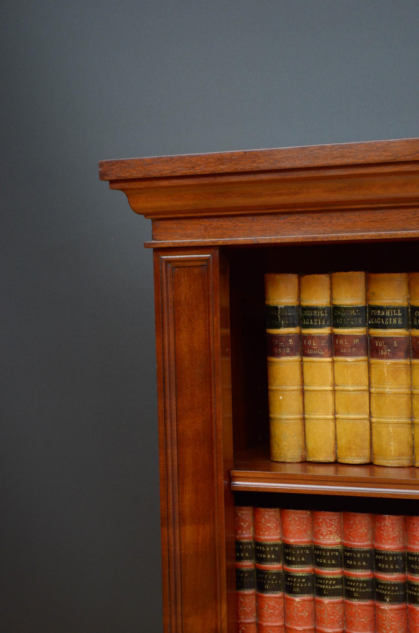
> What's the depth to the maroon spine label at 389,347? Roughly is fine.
about 111 cm
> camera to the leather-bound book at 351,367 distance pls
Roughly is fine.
about 113 cm
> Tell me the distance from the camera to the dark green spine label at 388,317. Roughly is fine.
about 112 cm
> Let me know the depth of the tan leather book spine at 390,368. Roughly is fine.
about 111 cm
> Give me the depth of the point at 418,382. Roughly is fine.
about 111 cm
